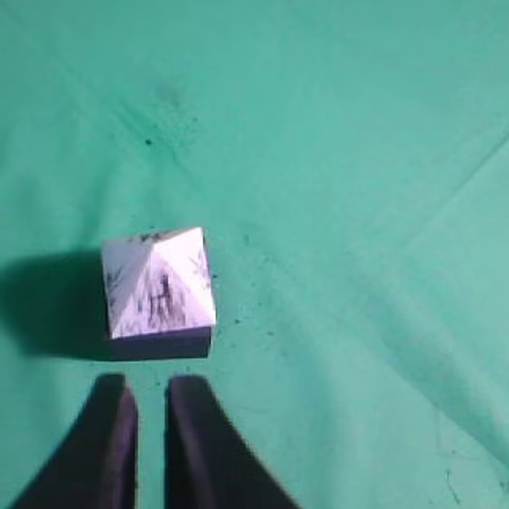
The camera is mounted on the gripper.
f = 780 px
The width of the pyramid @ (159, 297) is 5.9 cm.
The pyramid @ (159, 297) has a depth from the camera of 42.7 cm.
